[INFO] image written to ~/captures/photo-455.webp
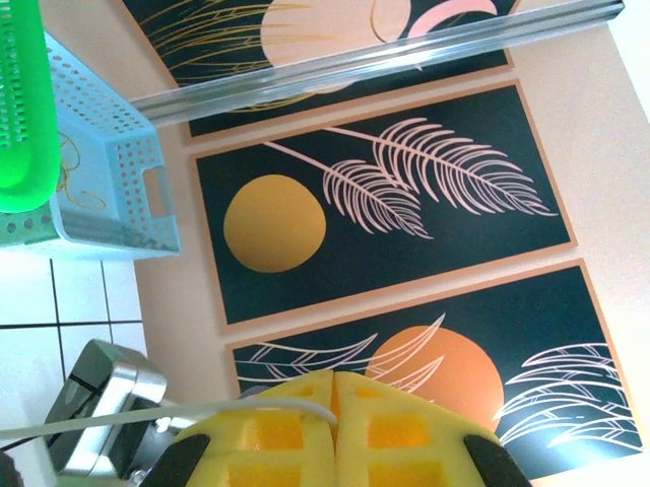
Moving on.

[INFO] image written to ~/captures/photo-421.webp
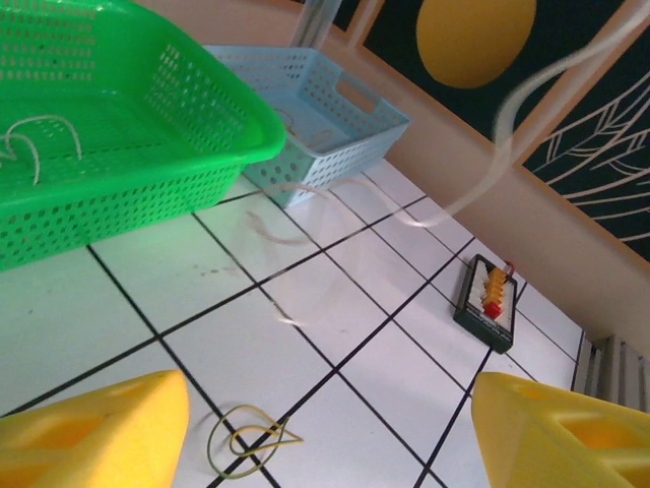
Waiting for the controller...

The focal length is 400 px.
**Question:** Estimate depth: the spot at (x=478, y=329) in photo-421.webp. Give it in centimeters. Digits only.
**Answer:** 44.3

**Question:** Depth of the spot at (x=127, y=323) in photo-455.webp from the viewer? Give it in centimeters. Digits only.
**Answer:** 56.5

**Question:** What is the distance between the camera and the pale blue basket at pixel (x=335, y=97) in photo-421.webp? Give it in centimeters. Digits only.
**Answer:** 65.7

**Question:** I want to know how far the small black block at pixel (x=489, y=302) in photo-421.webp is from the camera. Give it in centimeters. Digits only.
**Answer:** 46.6

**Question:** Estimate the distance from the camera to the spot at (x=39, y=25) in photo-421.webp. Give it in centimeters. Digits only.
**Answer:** 36.8

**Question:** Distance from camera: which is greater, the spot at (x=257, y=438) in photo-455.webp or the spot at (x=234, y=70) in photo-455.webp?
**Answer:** spot at (x=234, y=70) in photo-455.webp

